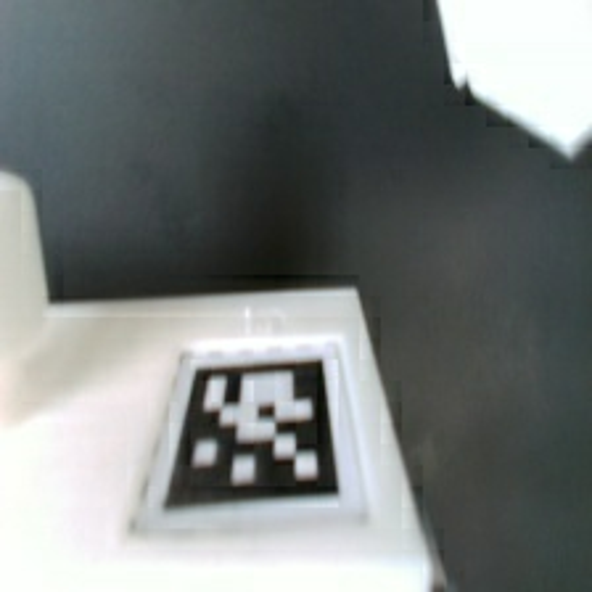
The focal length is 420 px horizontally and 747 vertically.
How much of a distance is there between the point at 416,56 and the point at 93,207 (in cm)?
8.1

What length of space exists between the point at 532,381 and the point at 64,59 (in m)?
0.13

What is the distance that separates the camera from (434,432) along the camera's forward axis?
12.2 centimetres

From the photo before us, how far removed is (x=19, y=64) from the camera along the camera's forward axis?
0.10m

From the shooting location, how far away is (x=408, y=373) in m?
0.12

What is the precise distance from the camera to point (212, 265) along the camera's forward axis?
0.354ft

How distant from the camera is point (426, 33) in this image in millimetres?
98

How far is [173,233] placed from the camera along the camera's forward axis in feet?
0.35

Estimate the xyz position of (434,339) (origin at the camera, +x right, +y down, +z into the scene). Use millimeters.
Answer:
(37, 8, 115)

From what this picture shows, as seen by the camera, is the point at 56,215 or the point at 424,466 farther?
the point at 424,466

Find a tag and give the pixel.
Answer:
(257, 437)

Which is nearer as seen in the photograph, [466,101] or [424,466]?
[466,101]

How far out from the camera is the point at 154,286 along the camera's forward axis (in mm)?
109

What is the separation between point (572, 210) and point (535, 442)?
40 millimetres

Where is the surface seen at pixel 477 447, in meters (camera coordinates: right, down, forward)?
(0.052, 0.026, 0.124)

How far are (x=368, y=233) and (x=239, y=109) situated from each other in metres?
0.04

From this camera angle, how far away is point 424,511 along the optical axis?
127mm
